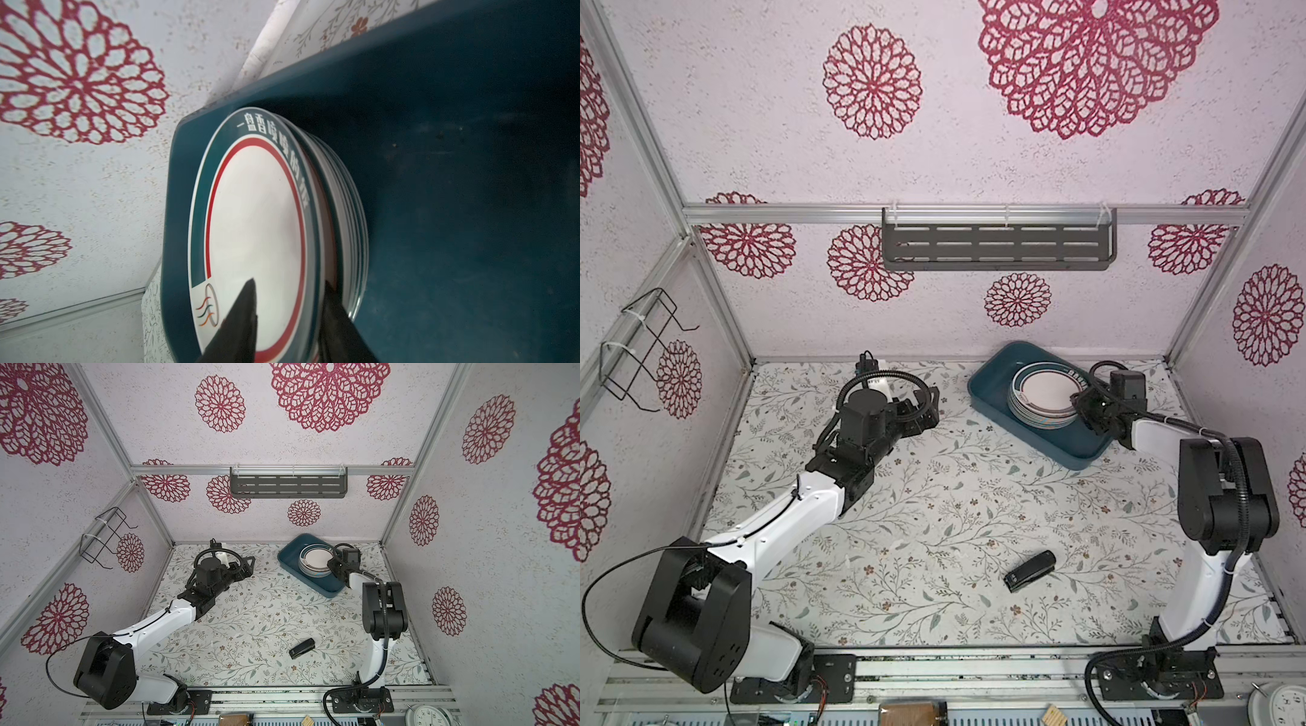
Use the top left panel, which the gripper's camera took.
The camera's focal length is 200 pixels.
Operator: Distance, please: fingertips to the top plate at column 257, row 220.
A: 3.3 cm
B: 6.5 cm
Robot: B
